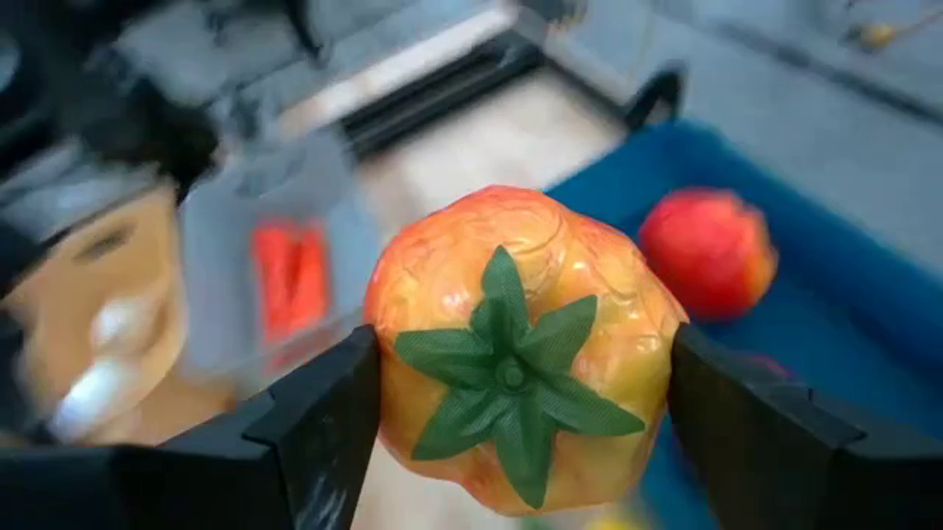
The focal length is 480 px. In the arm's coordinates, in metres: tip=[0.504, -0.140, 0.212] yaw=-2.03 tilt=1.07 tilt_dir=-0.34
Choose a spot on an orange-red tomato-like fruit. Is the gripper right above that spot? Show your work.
Orange-red tomato-like fruit: pixel (514, 354)
Going straight down, the gripper lands at: (525, 350)
Offset right in the picture ~ 0.000 m
Offset up in the picture ~ -0.008 m
Picture right, in the arm's axes = (cos(yaw), sin(yaw)) = (cos(-2.03), sin(-2.03)) = (-0.443, -0.896)
Picture up, in the arm's axes = (-sin(yaw), cos(yaw)) = (0.896, -0.443)
Move = offset right * picture right + offset up * picture up = 0.000 * (-0.443, -0.896) + (-0.008) * (0.896, -0.443) = (-0.007, 0.004) m
Goal = tip + move = (0.504, -0.140) + (-0.007, 0.004) = (0.497, -0.136) m
Distance to move = sqrt((-0.007)**2 + 0.004**2) = 0.008 m
Lined up (within 0.02 m)? 0.008 < 0.02, so yes
